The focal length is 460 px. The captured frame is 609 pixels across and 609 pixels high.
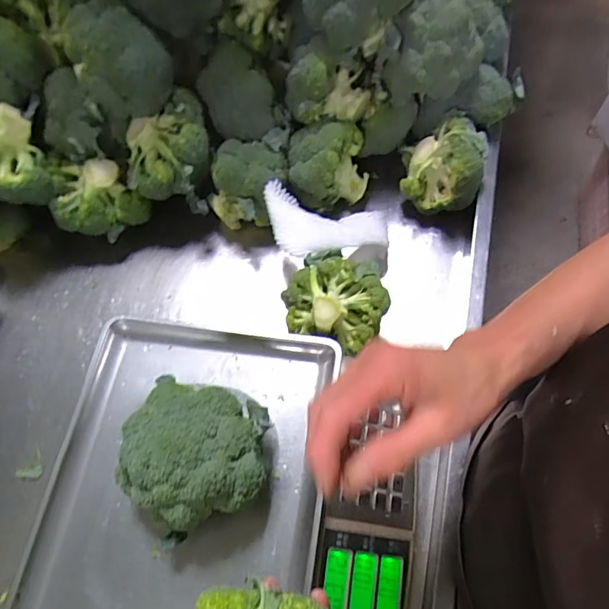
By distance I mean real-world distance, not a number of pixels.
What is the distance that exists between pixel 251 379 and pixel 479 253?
13.13 inches

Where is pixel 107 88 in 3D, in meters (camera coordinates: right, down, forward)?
(-0.212, -0.232, 0.543)

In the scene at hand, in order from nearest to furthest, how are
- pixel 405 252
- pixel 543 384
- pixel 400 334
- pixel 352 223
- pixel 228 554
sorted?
pixel 543 384, pixel 228 554, pixel 352 223, pixel 405 252, pixel 400 334

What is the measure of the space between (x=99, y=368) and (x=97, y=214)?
22.6cm

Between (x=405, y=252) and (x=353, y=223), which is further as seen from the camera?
(x=405, y=252)

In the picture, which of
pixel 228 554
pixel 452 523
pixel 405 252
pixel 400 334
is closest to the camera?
pixel 228 554

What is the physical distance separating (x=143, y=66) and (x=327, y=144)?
0.22 meters

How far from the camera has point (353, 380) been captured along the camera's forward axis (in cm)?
24.9

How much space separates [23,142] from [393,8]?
1.507 feet

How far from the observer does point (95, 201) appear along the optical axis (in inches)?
24.55

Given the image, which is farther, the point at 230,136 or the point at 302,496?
the point at 230,136

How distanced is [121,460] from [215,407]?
0.263 ft

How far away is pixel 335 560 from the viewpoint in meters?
0.41

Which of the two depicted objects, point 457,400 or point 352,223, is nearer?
point 457,400

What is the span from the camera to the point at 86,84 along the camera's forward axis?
0.55 meters

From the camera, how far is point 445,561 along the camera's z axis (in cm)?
43.1

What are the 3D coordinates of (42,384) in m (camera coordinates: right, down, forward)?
(-0.323, 0.103, 0.587)

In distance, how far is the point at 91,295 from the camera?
642 millimetres

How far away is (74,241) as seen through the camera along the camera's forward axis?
69.9 centimetres

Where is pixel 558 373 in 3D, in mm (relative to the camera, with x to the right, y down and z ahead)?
(174, 48, 300)

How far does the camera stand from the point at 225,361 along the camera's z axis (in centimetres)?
47.2

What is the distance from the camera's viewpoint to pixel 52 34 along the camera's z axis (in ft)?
1.97

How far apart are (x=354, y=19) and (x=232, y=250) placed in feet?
1.04
